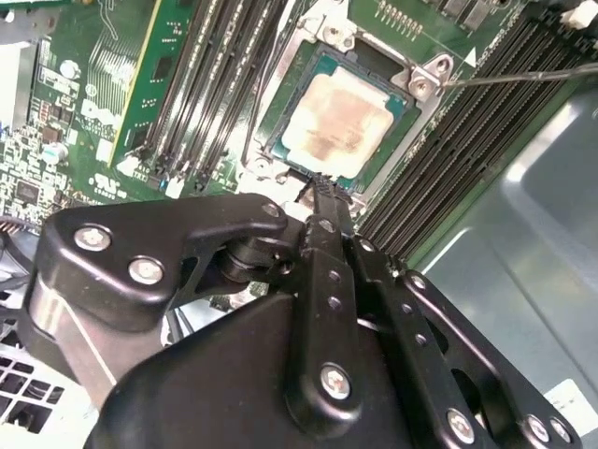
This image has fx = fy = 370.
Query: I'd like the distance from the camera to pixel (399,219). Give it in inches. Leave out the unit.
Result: 8.2
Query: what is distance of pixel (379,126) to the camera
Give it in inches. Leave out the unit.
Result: 6.9
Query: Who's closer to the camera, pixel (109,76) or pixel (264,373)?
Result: pixel (264,373)
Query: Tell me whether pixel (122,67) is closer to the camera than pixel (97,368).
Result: No.
